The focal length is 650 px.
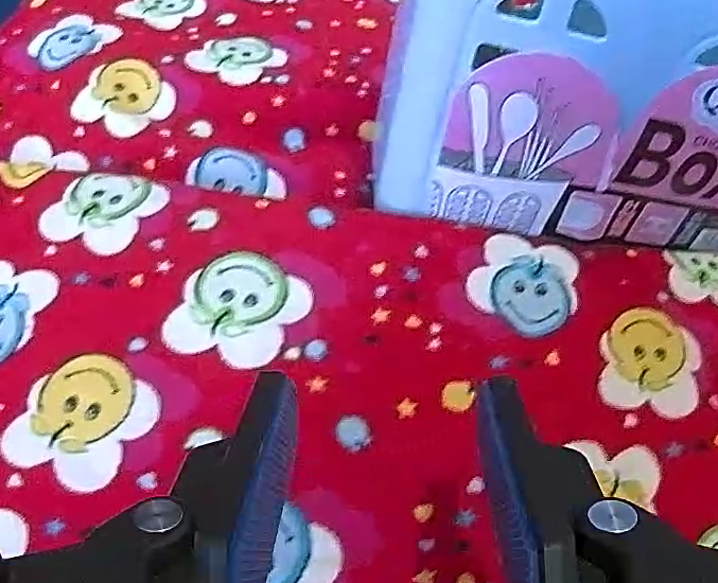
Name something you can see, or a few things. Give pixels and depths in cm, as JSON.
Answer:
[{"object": "pale blue plastic box", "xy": [629, 49], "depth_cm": 16.0}, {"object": "soft red cloth", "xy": [152, 154], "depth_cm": 22.9}]

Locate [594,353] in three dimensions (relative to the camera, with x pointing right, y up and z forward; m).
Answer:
(0.069, -0.019, 0.183)

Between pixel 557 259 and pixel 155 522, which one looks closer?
pixel 155 522

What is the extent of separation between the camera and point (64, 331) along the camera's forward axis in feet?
0.550

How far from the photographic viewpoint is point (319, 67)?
0.258 meters

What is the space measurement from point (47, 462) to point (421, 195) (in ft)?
0.450

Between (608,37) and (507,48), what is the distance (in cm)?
2.8

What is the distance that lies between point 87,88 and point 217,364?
132 millimetres

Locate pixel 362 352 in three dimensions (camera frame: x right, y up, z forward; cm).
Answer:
(0.1, -1.6, 17.6)

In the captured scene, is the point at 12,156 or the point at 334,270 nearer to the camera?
the point at 334,270

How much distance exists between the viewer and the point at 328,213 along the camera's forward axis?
0.207m

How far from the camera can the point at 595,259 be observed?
0.208m

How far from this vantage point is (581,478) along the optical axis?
0.296 ft

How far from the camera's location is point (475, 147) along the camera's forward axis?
18.8 cm

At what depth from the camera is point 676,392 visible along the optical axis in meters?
0.175

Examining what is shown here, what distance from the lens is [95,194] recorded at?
19.7 centimetres

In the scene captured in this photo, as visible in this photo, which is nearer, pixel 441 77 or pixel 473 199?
pixel 441 77

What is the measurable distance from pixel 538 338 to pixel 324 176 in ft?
0.331
